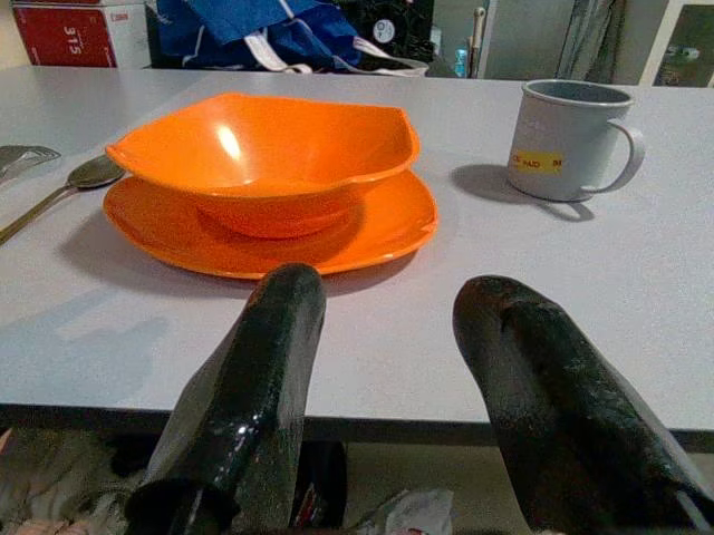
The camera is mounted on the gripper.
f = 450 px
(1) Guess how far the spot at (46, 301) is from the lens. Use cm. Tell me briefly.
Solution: The range from the camera to the spot at (46, 301) is 23.3 cm.
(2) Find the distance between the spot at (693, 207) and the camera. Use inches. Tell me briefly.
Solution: Along the camera's viewing axis, the spot at (693, 207) is 13.2 in out.
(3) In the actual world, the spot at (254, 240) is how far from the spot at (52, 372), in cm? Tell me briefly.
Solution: From the spot at (254, 240) to the spot at (52, 372) it is 12.5 cm.
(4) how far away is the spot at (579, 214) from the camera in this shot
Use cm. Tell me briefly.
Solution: The range from the camera to the spot at (579, 214) is 33.0 cm.
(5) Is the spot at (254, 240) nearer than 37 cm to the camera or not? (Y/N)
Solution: Y.
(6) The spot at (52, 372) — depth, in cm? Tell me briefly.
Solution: The range from the camera to the spot at (52, 372) is 19.2 cm.
